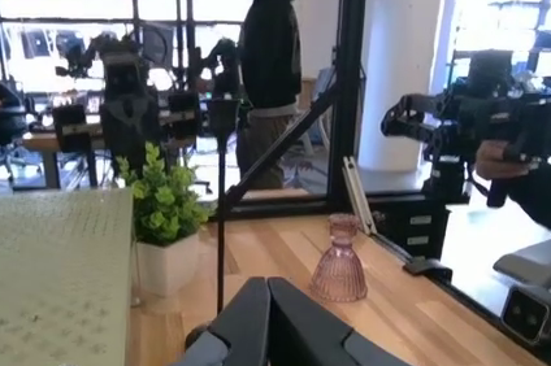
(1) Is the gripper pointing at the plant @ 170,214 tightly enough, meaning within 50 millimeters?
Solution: No
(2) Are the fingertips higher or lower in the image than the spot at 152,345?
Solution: Higher
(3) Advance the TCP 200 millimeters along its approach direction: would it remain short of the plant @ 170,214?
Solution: Yes
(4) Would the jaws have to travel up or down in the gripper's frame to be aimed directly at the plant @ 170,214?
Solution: Down
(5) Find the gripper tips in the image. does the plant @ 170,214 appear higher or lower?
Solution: Higher
